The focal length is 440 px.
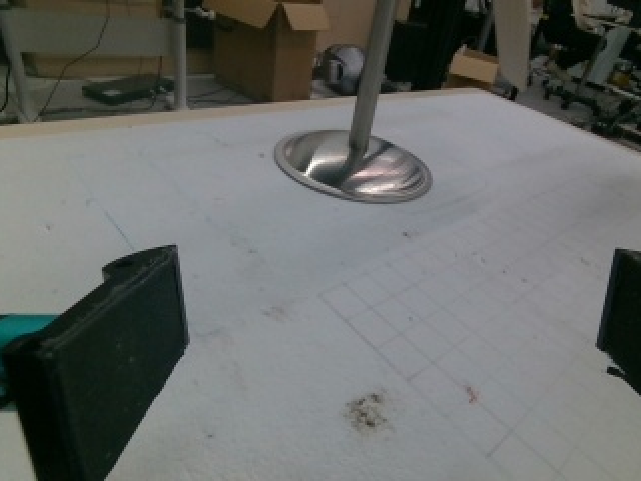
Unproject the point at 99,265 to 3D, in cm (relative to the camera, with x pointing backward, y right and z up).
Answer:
(-24.8, -12.2, -1.4)

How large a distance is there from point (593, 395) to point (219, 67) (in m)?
2.490

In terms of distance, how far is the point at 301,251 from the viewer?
11.27 inches

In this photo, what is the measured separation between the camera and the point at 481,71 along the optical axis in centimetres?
254.6

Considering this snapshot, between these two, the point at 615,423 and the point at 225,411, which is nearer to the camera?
the point at 225,411

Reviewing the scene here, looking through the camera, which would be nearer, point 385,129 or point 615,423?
point 615,423

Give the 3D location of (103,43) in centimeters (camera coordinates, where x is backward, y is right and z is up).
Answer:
(-165.6, -80.2, 73.1)

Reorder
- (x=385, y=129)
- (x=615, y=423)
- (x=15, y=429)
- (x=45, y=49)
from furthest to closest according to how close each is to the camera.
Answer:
(x=45, y=49)
(x=385, y=129)
(x=615, y=423)
(x=15, y=429)

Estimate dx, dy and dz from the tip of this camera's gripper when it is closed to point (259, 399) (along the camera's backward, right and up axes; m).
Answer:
(-0.080, -0.044, -0.062)

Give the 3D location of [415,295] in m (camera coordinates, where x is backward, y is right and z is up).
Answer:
(-0.266, 0.059, -0.034)

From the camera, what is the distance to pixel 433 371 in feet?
0.717

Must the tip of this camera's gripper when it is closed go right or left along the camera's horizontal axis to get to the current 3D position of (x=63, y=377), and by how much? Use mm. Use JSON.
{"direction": "left", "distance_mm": 49}

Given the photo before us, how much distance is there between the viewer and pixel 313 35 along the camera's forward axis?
216.3 centimetres

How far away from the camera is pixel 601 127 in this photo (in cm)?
313.7

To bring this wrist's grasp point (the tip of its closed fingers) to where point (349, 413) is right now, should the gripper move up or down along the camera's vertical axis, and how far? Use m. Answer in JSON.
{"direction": "down", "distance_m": 0.070}

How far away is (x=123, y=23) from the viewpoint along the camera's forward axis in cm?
165.4

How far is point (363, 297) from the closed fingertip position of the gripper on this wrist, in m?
0.148

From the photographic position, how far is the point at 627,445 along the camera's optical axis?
197 millimetres

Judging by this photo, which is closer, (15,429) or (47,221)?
(15,429)

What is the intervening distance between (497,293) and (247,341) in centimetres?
16.6

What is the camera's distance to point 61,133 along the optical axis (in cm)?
37.1

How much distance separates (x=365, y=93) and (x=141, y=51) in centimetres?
167.5

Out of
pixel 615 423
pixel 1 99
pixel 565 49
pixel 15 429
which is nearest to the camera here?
pixel 15 429

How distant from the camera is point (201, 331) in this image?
220 millimetres

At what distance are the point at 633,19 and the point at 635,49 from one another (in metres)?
0.318

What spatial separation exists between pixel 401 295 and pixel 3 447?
0.644 feet

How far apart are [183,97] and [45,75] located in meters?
0.612
